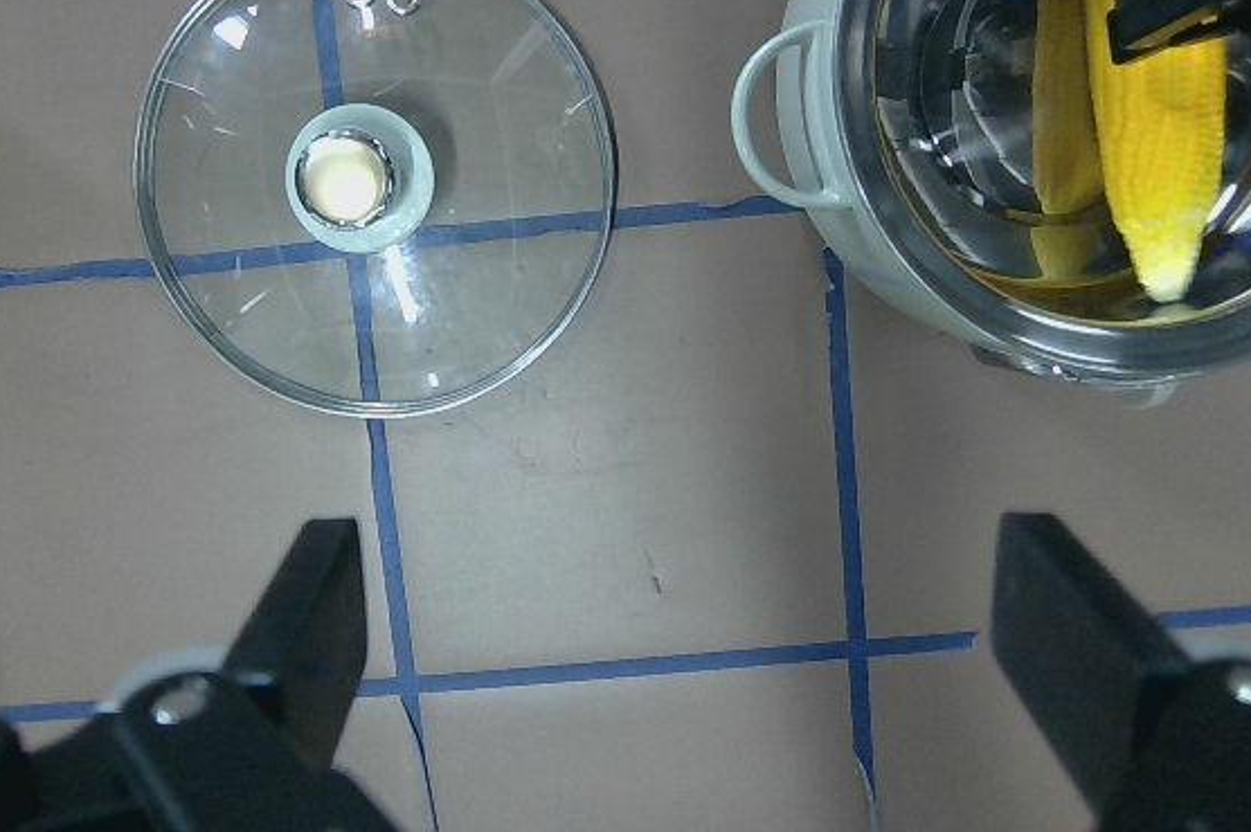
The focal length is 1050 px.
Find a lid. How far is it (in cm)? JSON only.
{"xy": [374, 178], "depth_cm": 45.6}
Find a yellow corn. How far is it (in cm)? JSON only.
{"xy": [1155, 102], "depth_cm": 40.8}
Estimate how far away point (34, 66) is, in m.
0.520
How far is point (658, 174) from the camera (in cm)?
52.3
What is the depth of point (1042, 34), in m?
0.463
